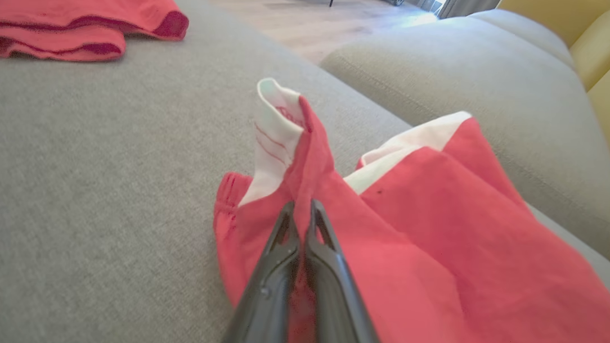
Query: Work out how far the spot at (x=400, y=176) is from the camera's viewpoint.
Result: 13.1 centimeters.
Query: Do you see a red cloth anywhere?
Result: Yes.
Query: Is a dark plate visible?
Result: No.
